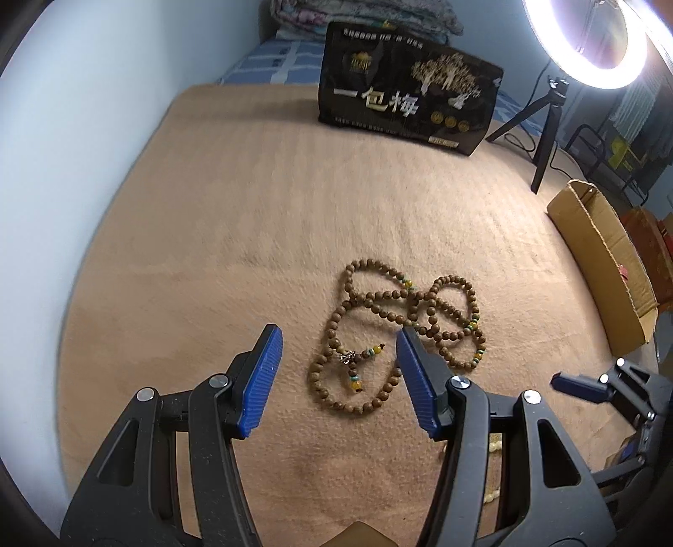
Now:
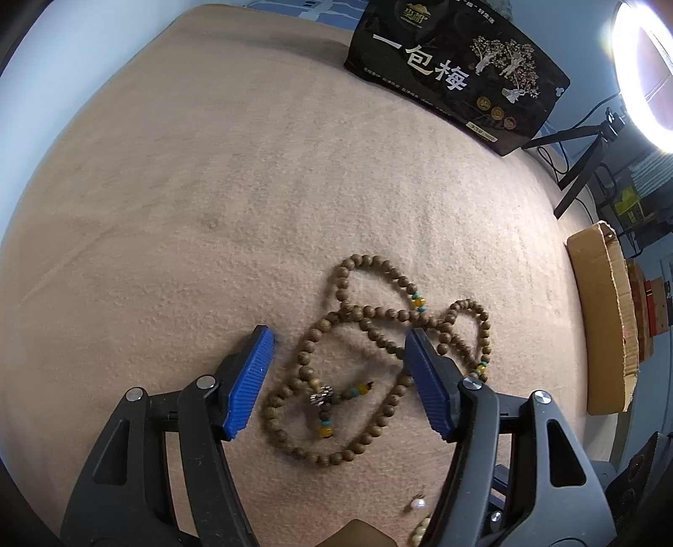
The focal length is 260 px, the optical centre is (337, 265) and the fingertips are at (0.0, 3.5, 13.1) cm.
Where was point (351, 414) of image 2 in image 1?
[373, 371]
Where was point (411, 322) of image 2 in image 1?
[403, 298]
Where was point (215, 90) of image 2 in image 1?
[224, 164]
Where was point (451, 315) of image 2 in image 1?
[434, 287]
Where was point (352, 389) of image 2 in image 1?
[369, 349]
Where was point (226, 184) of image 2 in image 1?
[255, 233]
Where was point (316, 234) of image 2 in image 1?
[324, 253]
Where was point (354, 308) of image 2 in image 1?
[359, 295]
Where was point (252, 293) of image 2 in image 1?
[288, 298]
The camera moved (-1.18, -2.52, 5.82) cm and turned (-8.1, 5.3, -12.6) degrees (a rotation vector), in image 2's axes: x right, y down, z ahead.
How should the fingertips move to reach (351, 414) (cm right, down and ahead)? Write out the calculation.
In image 1: (373, 371)
Lens distortion: too large to triangulate
Depth ≈ 11.4 cm
Right of the camera ≈ 0.7 cm
Down from the camera ≈ 7.4 cm
From the fingertips = (right, down, depth) − fingertips = (0.7, 7.4, 11.4) − (0.0, 3.5, 13.1) = (0.7, 3.9, -1.7) cm
Between the fingers? no
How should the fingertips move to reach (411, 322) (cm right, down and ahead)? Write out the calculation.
In image 1: (403, 298)
Lens distortion: small
Corrected for the turn = (403, 298) rotated by (8.1, -5.3, 12.6) degrees = (373, 272)
Shift in y = 272 − 322 = -50 px
Pixels from centre = 272 − 265 = 7 px
Depth = (focal length × move down − pixels from centre × move ahead) / shift = (260 × (-2.52) − 7 × 5.82) / (-50) = (-655.2 − 40.74) / (-50) = -695.94 / (-50) = 13.9 cm
Right of the camera ≈ 4.1 cm
Down from the camera ≈ 3.2 cm
From the fingertips = (right, down, depth) − fingertips = (4.1, 3.2, 13.9) − (0.0, 3.5, 13.1) = (4.1, -0.3, 0.8) cm
Between the fingers? maybe
